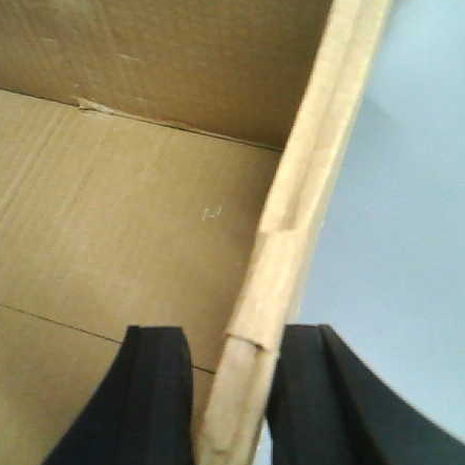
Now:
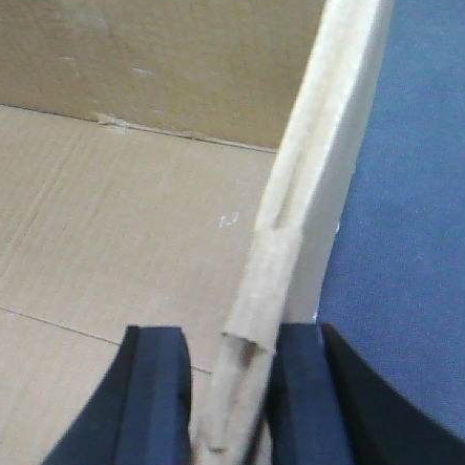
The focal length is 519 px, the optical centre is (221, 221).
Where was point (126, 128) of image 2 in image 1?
[108, 114]
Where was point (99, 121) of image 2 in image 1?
[79, 105]
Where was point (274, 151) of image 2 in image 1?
[263, 146]
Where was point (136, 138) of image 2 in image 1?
[119, 127]
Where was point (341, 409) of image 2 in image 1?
on the gripper
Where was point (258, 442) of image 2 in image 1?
on the gripper
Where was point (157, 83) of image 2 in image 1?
[143, 74]
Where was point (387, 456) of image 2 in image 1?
on the gripper
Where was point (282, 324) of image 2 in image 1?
on the gripper
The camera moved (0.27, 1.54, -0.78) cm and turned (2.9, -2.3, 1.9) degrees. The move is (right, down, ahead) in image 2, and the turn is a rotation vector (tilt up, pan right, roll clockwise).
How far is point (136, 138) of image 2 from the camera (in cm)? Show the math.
Same point in image 1: (119, 127)
Lens distortion: small
Without the rotation = (119, 127) rotated by (-2.9, 2.3, -1.9) degrees = (139, 158)
Parallax in y = 158 - 138 = 20 px
Pixels from centre = 158 - 221 = -63 px
Depth = (focal length · move down - pixels from centre · move ahead) / parallax = (519 · 1.54 - (-63) · (-0.78)) / 20 = (799.26 - 49.14) / 20 = 750.12 / 20 = 37.5 cm
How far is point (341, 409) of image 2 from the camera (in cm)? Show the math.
Same point in image 1: it moves with the camera, so can't triangulate
Depth ≈ 8.4 cm
